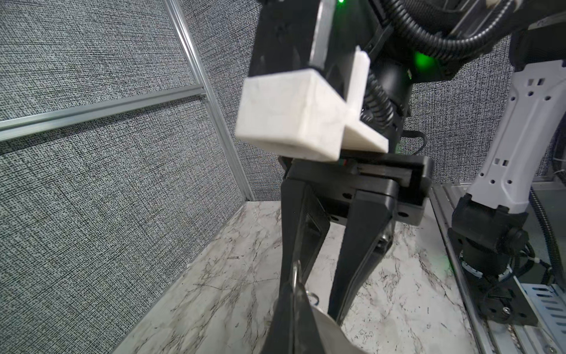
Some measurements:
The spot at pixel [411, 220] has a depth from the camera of 134 mm.
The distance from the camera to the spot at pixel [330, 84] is 65 mm.
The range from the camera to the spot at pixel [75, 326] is 437 mm.
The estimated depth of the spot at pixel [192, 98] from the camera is 726 mm.
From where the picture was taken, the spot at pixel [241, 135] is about 70 mm away.
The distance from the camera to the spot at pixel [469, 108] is 532 mm.
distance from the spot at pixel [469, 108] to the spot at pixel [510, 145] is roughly 319 mm
